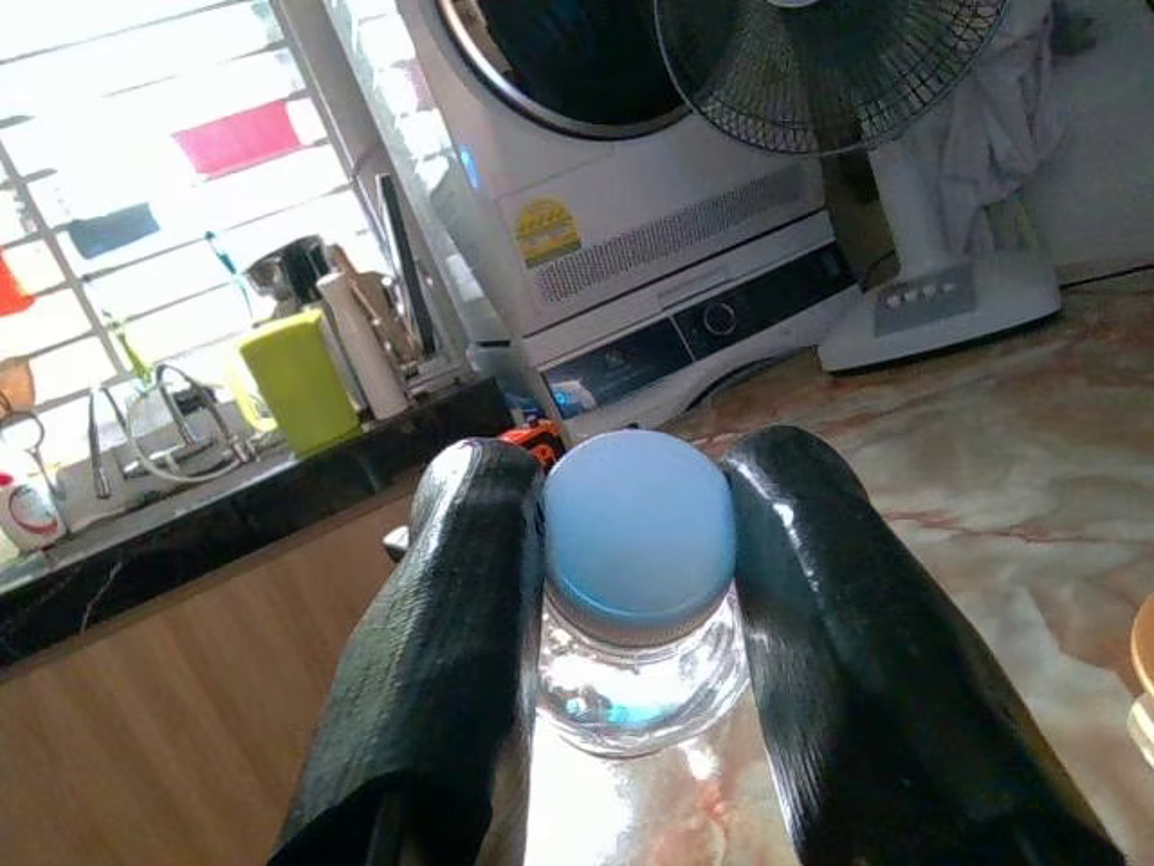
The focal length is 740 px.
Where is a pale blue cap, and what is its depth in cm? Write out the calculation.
Position in the image: (639, 506)
Edges: (633, 429), (647, 644)
Size in the image = sqrt((647 - 633)^2 + (644 - 429)^2) = 215 px
Actual size: about 2.7 cm
Distance from the camera = focal length * actual size / size in the image = 740 * 2.7 / 215 = 9.3 cm
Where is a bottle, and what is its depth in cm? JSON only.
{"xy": [659, 699], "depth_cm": 10.5}
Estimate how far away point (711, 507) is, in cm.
9.2
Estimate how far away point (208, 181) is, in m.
1.36
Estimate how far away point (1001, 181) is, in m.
0.89
